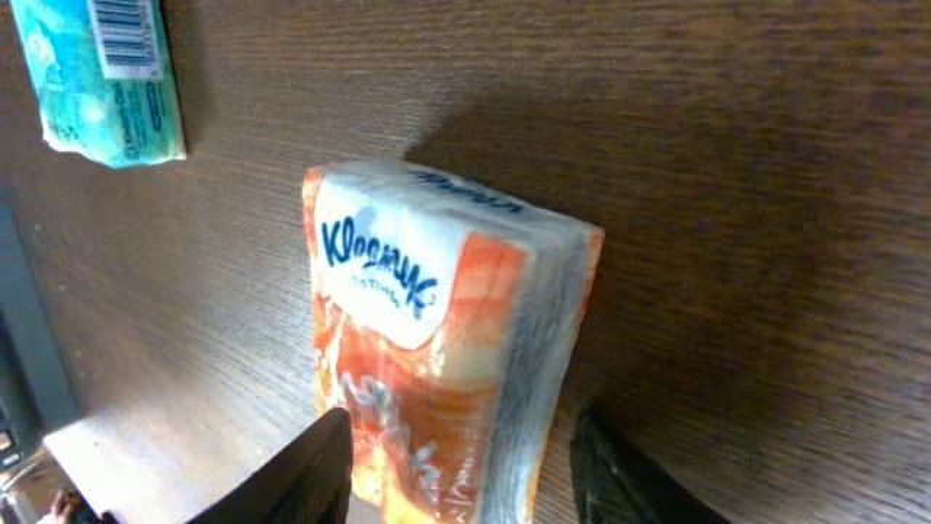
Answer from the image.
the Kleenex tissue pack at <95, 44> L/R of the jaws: Left.
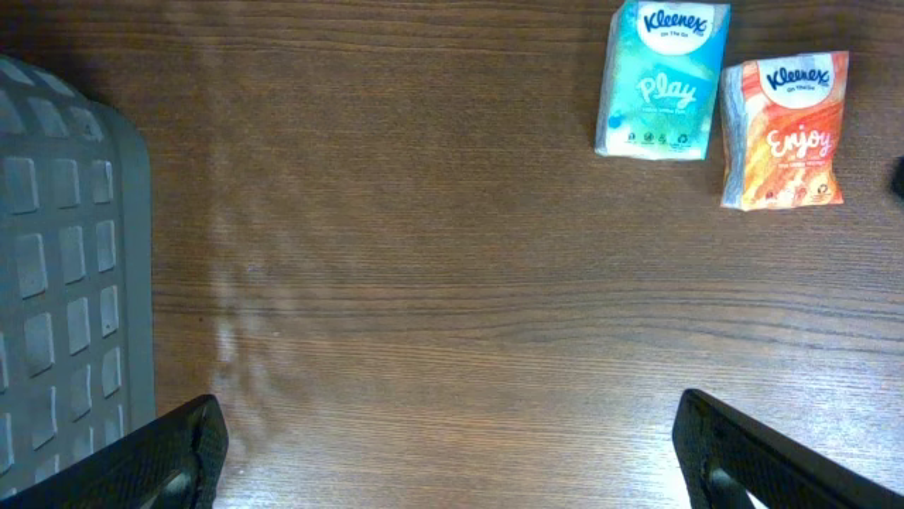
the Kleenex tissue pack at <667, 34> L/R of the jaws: Right.
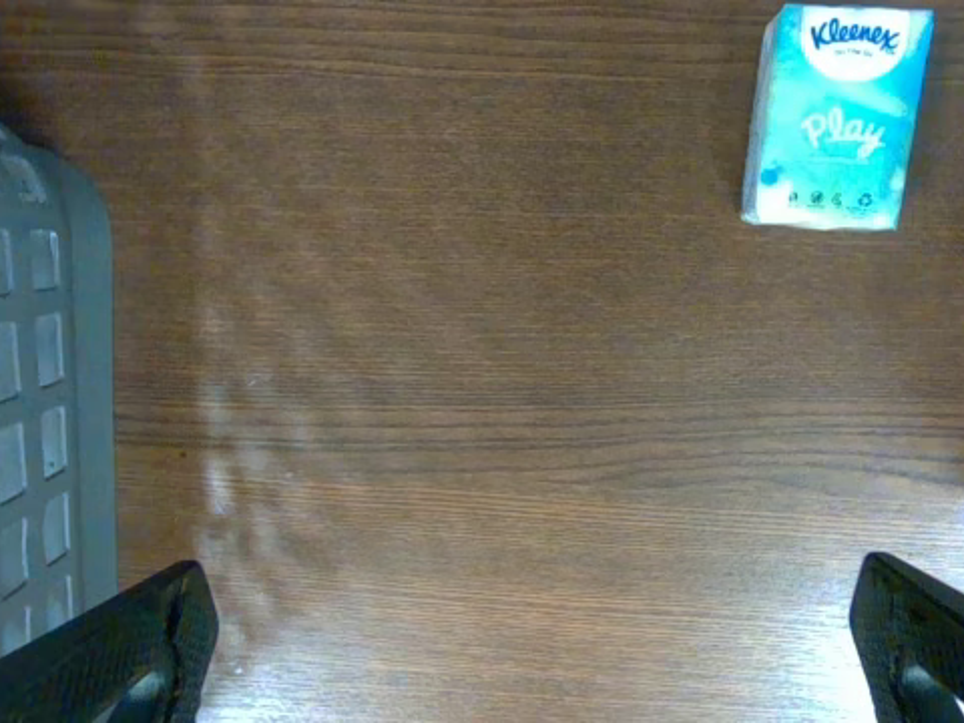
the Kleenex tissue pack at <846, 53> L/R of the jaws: Right.
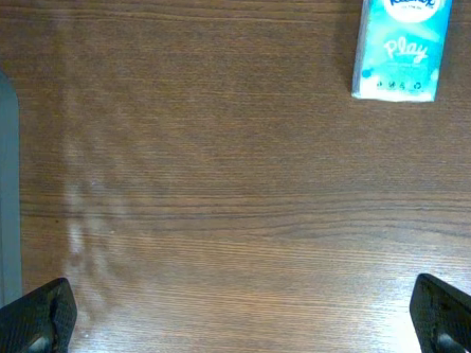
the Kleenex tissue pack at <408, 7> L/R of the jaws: Right.
